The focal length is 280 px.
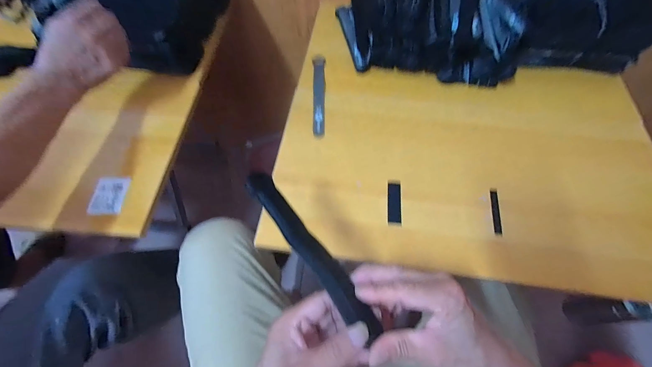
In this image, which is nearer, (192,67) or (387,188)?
(387,188)

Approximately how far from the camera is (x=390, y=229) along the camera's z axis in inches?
15.51

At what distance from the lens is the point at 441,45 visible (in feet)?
1.62

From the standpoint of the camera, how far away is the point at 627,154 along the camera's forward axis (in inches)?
17.71

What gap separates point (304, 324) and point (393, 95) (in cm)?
40.7

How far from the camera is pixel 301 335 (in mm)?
243

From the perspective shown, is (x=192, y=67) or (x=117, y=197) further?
(x=192, y=67)

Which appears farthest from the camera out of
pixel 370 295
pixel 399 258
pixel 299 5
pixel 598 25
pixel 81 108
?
pixel 299 5

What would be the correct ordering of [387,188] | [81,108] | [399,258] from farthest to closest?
[81,108], [387,188], [399,258]

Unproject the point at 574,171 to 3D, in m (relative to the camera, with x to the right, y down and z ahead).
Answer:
(0.435, -0.021, 0.492)

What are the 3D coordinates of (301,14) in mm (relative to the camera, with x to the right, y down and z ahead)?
(-62, -423, 701)

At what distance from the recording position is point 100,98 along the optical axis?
1.846 ft

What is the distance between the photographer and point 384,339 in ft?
0.80

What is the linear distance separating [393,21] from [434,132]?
8.19 inches

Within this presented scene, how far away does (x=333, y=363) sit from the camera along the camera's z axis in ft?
0.73

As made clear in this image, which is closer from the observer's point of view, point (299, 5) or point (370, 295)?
point (370, 295)

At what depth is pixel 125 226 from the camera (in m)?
0.41

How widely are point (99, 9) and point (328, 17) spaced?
0.41m

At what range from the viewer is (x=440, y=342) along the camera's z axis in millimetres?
236

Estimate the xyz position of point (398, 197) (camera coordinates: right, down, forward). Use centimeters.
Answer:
(10.9, 2.1, 41.8)

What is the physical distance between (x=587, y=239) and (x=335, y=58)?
1.829 feet

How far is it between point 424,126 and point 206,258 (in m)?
0.41

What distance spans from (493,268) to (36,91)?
64.3cm
